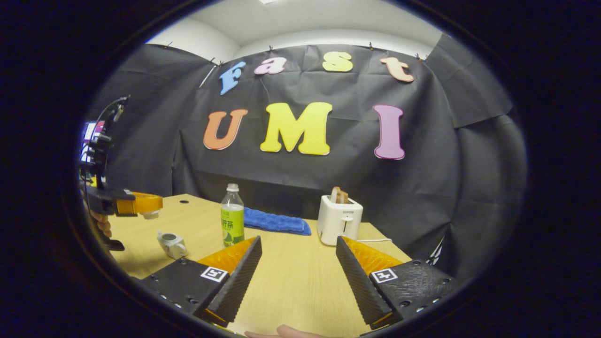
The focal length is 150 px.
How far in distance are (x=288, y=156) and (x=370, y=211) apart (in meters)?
0.51

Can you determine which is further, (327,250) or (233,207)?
(327,250)

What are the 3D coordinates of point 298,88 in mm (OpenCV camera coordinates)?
(-25, -557, 762)

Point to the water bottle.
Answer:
(232,221)

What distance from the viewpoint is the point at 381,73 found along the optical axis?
0.64 m

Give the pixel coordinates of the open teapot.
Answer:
[171,244]

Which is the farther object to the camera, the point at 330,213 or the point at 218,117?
the point at 218,117

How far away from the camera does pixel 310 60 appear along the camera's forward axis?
769 mm

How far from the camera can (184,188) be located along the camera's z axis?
0.91 meters

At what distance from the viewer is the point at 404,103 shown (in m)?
0.58

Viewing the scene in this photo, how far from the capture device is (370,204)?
65.2 centimetres

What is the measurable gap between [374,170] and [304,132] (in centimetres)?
39.6

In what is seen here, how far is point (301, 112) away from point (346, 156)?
0.35 meters

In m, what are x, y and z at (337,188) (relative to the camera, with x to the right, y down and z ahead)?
(0.132, 0.067, 0.560)

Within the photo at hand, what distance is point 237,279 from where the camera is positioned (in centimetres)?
6.8

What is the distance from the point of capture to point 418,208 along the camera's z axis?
0.56 meters

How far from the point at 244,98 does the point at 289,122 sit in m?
0.43

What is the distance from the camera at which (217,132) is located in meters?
0.86

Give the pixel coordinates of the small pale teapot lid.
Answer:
[150, 215]

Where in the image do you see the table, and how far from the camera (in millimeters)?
(300, 277), 269 millimeters

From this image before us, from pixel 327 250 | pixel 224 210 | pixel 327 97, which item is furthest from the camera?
pixel 327 97
